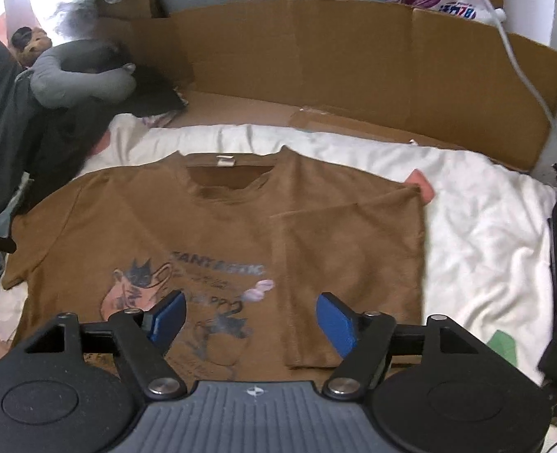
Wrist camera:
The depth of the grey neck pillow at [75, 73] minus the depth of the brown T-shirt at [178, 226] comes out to 3.9 inches.
